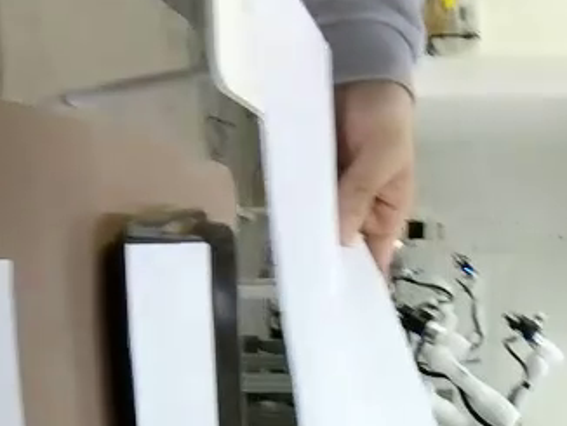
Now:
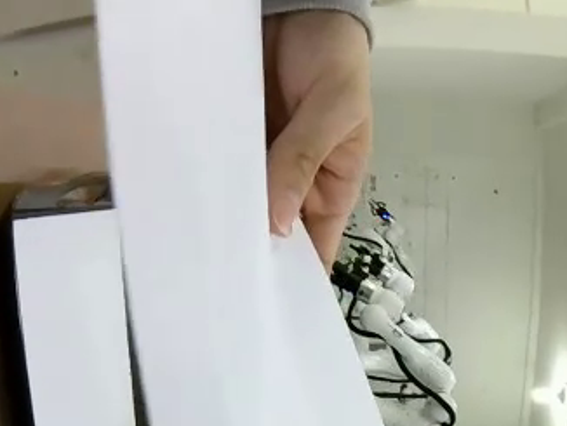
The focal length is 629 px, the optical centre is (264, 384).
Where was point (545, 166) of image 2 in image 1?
out of view
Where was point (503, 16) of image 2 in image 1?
[560, 61]
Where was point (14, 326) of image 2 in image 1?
[124, 335]
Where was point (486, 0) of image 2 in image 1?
[543, 46]
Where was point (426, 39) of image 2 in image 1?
[487, 86]
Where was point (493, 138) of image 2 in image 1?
[555, 183]
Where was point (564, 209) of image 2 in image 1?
out of view
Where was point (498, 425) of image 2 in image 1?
out of view
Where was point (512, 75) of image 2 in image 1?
out of view
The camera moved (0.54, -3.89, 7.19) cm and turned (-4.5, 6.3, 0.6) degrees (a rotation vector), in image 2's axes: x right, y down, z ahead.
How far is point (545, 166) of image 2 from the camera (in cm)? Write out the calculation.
Match in image 1: out of view, so can't triangulate
Depth by eye: about 376.3 cm
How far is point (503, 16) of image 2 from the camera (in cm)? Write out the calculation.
Match in image 1: (560, 61)
Lens distortion: too large to triangulate
Depth by eye: about 282.8 cm
